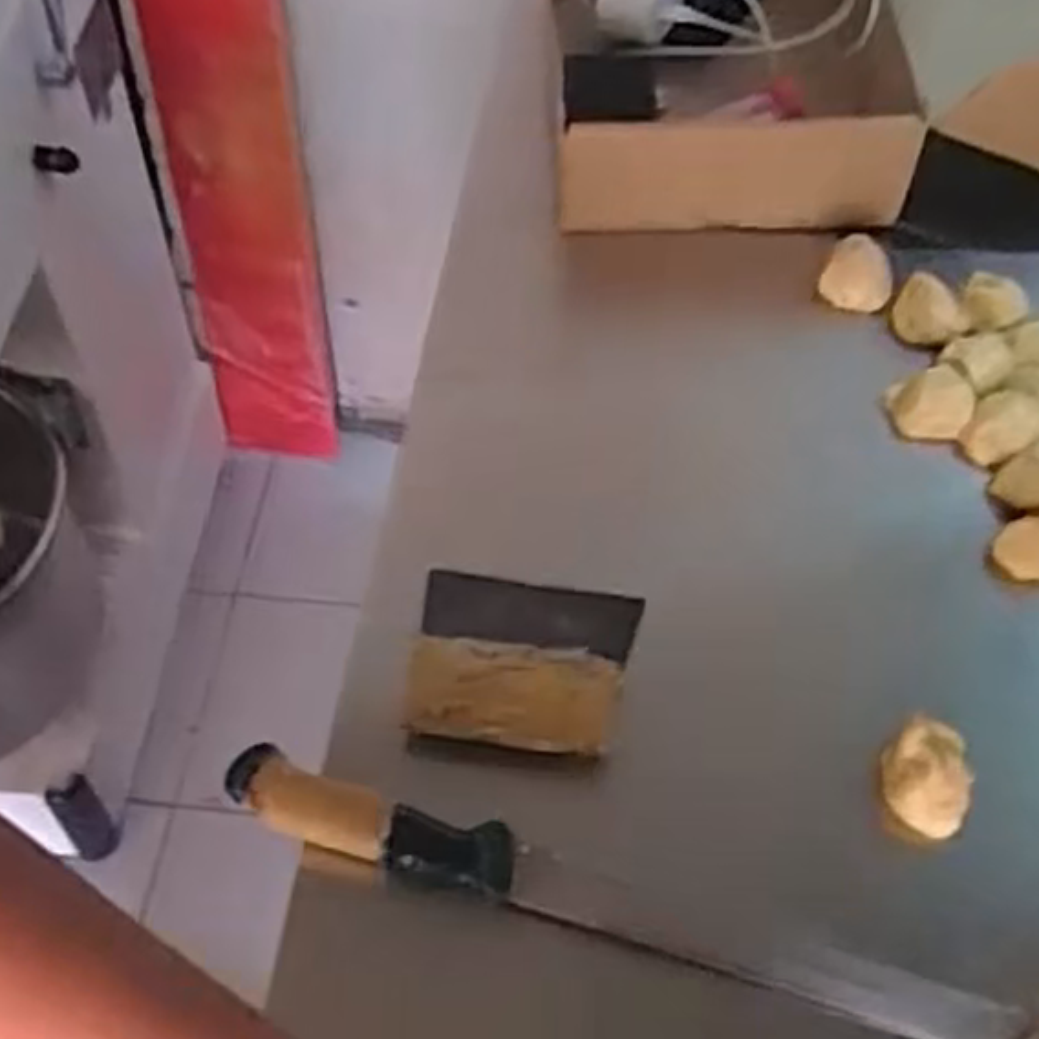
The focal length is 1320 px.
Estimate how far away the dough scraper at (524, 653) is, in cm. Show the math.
Endpoints: (410, 652), (622, 682)
True size: about 9.9 cm
Size in the image = sqrt((622 - 410)^2 + (682 - 652)^2) = 214 px
Depth = focal length * true size / size in the image = 1320 * 9.9 / 214 = 61.1 cm
